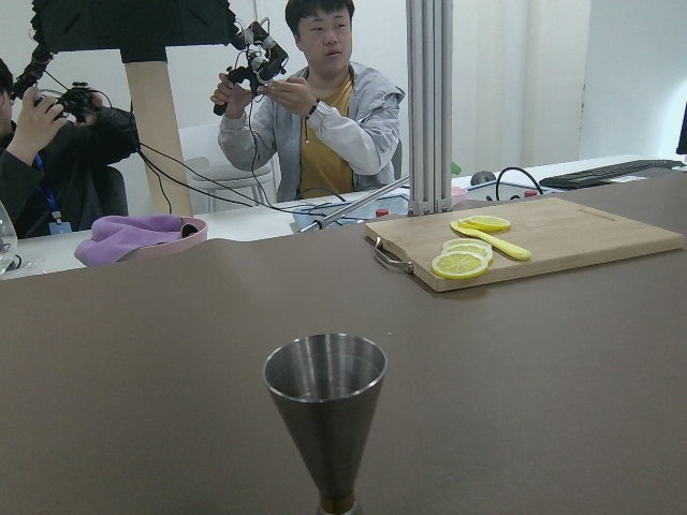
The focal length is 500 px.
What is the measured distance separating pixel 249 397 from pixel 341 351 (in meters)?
0.19

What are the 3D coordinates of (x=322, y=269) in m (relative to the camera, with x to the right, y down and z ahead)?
(-0.026, 0.012, 0.614)

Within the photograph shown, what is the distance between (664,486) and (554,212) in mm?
510

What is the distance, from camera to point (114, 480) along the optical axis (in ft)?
0.98

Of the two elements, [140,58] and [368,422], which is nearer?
[368,422]

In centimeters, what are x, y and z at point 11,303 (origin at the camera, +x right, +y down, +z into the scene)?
(-38.8, 5.0, 58.0)

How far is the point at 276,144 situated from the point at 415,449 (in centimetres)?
141.8

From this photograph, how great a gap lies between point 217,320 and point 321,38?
1186 mm

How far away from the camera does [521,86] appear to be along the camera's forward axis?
266.3 centimetres

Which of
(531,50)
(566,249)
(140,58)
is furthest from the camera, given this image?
(531,50)

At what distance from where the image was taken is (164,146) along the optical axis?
4.029 feet

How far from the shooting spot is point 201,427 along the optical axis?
1.124ft

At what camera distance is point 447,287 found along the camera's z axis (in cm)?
52.2

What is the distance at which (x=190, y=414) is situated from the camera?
1.170 ft

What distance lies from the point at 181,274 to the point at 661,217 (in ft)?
2.24

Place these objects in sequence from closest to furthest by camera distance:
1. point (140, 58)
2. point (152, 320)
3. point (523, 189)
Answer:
point (152, 320) → point (140, 58) → point (523, 189)

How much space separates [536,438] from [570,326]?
0.531ft

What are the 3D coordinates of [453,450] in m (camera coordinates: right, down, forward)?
(0.067, 0.116, 0.305)

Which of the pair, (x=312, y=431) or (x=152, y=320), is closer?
(x=312, y=431)

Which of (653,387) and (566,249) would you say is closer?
(653,387)

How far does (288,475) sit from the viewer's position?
29.4cm

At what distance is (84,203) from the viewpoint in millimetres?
1435

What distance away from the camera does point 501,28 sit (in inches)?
103.17
